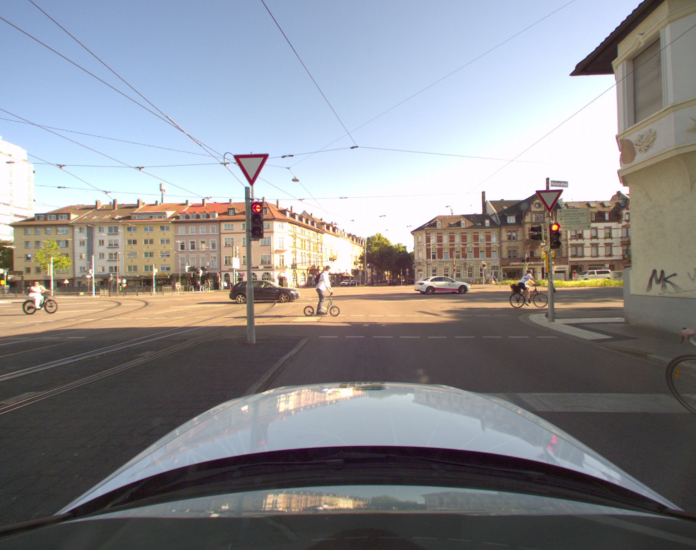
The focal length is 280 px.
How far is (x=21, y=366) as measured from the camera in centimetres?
505

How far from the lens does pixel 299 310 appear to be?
12.6 metres

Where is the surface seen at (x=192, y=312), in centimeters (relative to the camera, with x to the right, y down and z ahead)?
(-726, 172, 1338)

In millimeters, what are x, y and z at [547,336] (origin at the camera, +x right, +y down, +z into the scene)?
(4987, 1518, 6750)

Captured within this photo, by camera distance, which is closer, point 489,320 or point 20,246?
point 489,320

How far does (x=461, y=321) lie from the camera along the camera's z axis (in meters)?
9.27

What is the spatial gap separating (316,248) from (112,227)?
43.4 m

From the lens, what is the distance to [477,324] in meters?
8.60

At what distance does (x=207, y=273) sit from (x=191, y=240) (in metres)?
7.91

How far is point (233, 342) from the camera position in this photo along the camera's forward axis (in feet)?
21.2

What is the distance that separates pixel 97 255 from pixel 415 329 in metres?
76.2

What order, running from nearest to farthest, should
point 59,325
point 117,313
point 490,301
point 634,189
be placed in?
point 634,189 → point 59,325 → point 117,313 → point 490,301

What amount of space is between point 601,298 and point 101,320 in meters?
24.8

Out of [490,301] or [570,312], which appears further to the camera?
[490,301]

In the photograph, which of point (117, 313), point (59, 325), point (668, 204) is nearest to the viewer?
point (668, 204)

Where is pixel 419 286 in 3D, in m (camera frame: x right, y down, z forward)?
(5.70, 0.93, 21.84)

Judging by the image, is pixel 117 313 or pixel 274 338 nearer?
pixel 274 338

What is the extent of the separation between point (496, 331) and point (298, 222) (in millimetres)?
61409

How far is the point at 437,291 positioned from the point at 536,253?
4583cm

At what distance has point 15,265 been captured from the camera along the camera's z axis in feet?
203

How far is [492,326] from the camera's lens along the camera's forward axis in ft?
26.9

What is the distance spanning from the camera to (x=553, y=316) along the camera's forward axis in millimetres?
9519

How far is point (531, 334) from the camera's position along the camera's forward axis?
7.04 m
